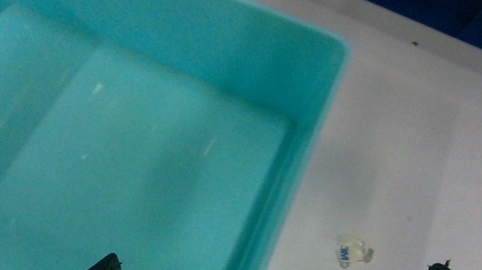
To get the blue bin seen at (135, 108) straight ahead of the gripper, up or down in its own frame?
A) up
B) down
B)

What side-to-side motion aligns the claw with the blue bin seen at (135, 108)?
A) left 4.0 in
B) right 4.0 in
A)

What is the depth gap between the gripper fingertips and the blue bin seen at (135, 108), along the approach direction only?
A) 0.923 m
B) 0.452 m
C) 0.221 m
C)

